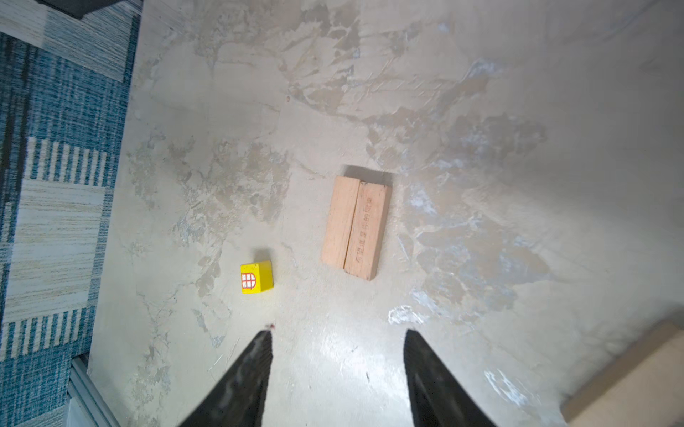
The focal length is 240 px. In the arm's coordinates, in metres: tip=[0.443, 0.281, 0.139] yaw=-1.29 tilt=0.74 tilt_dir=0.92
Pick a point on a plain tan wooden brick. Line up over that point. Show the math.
Plain tan wooden brick: pixel (345, 190)
Spot straight below the gripper: (405, 289)
Error right in the image ≈ -0.046 m
Error up in the image ≈ 0.079 m
Image right, in the arm's axes = (cos(yaw), sin(yaw)) = (cos(-1.29), sin(-1.29)) = (0.277, -0.961)
Image up, in the arm's axes = (-sin(yaw), cos(yaw)) = (0.961, 0.277)
Move = error right × image right + error up × image up = -0.046 × (0.277, -0.961) + 0.079 × (0.961, 0.277) = (0.063, 0.066) m
Goal = tip + move = (0.443, 0.281) + (0.063, 0.066) = (0.506, 0.347) m
Length of the move = √(0.063² + 0.066²) = 0.091 m
Lined up before moving (within 0.02 m)? 0.091 ≥ 0.02, so no
